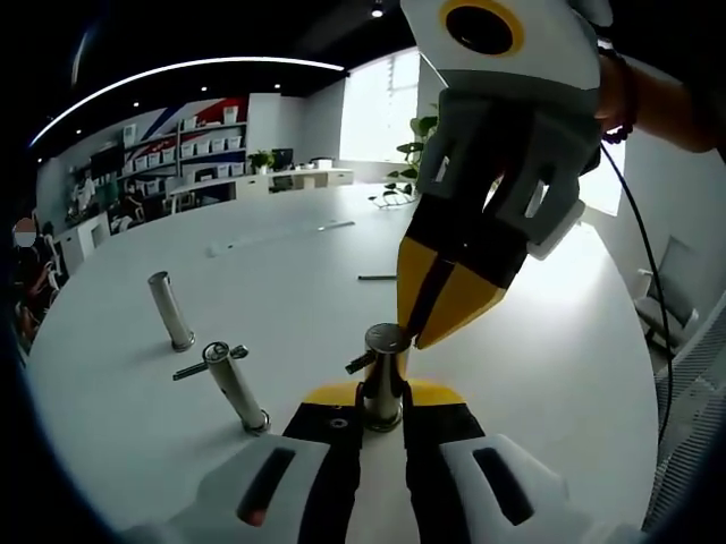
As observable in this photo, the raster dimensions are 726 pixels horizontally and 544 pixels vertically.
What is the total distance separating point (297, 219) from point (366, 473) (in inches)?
19.87

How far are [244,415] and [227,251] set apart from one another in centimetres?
31.6

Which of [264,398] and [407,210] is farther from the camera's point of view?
[407,210]

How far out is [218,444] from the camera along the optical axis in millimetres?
88

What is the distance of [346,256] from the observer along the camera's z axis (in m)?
0.335

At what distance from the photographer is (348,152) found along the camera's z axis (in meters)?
3.722

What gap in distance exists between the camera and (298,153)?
471.1 centimetres

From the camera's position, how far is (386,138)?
3059 mm

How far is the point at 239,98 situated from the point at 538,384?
5747 mm

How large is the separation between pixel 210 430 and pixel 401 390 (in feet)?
0.387

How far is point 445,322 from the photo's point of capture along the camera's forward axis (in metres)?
0.097

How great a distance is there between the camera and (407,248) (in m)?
0.109

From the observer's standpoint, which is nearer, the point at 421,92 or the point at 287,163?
the point at 421,92

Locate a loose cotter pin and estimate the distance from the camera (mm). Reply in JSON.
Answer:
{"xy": [377, 278], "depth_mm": 279}

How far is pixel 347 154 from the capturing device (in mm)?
3755

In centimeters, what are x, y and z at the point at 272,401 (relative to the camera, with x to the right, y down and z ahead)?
(-6.6, 7.9, 12.6)

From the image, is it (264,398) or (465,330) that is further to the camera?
(465,330)

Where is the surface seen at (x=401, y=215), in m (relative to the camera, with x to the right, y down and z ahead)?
(0.058, -0.150, 0.585)
